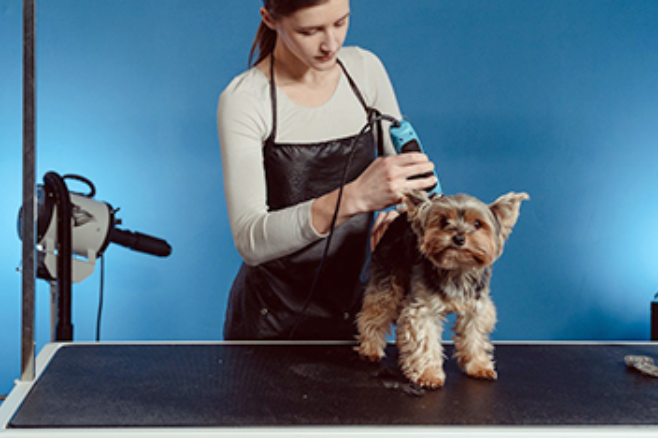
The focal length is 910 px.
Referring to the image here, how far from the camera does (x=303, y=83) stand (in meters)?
1.90

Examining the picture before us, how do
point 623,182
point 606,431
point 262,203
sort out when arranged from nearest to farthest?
point 606,431
point 262,203
point 623,182

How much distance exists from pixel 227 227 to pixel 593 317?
130cm

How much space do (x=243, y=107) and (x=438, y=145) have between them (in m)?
1.38

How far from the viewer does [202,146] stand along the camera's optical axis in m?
3.11

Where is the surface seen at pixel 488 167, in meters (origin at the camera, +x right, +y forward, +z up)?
(0.55, 3.08, 0.18)

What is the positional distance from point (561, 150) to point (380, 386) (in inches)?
68.3

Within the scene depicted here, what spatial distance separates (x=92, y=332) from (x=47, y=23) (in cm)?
105

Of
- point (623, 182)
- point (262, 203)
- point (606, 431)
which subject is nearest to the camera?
point (606, 431)

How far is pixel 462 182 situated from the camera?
3.09m

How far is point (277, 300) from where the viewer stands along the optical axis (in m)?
2.00

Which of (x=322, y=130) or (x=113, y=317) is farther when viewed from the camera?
(x=113, y=317)

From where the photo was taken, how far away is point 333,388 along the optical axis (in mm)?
1565

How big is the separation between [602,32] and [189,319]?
1723 mm

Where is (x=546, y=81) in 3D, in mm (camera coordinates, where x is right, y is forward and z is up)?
(749, 3046, 471)

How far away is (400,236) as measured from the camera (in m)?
1.63

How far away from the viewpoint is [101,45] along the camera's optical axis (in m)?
3.08

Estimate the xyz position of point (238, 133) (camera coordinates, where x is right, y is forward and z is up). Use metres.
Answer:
(-0.18, 1.80, 0.17)

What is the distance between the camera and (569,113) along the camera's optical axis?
3051 millimetres

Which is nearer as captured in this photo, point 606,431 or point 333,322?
point 606,431

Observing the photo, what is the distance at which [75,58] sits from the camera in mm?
3083

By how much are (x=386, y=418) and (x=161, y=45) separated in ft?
6.59

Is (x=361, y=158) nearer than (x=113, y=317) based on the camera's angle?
Yes
